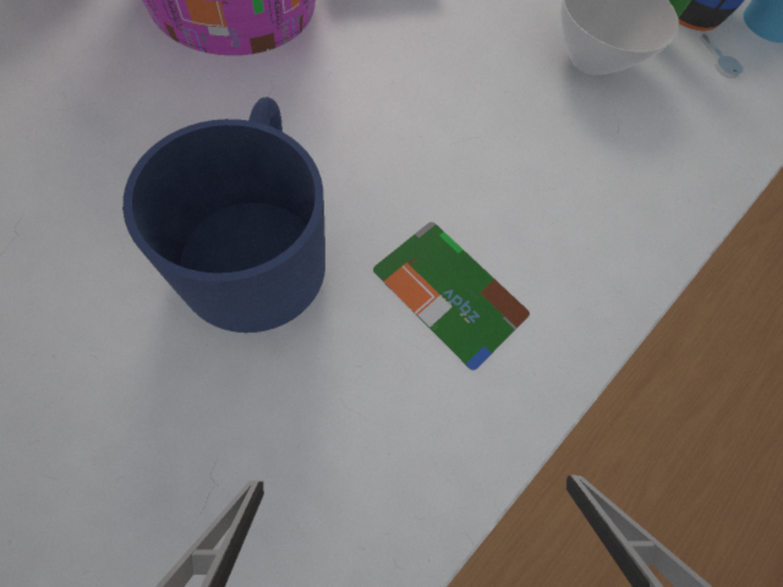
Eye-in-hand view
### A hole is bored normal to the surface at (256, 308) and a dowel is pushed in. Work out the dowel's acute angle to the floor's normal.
89 deg

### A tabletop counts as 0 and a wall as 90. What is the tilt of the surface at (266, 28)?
85 deg

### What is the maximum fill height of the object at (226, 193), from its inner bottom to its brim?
7 cm

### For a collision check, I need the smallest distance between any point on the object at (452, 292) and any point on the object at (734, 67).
29 cm

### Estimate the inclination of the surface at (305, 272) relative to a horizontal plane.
90 deg

